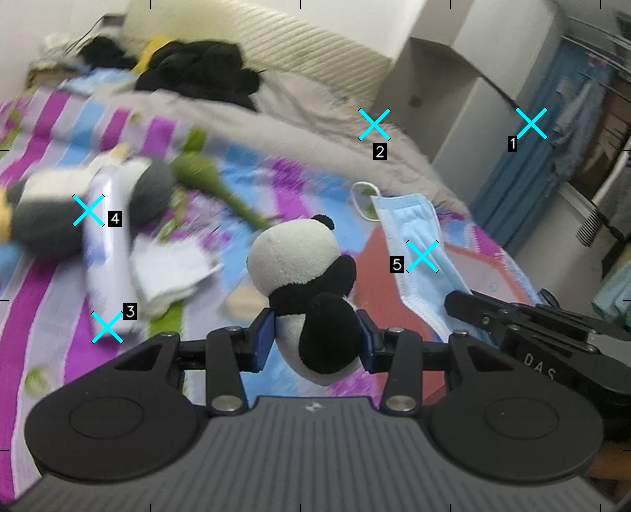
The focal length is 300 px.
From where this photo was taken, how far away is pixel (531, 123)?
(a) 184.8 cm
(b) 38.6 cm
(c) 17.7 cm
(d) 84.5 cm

(a)

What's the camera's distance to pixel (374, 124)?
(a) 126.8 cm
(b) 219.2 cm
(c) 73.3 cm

(a)

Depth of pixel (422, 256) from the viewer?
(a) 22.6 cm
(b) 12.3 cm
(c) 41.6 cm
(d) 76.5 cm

(a)

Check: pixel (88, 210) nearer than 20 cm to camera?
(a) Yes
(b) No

(b)

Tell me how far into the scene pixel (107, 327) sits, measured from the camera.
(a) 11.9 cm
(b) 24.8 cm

(b)

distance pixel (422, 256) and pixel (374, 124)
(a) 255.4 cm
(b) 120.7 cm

(b)

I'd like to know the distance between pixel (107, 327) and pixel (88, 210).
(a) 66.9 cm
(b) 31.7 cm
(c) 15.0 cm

(c)

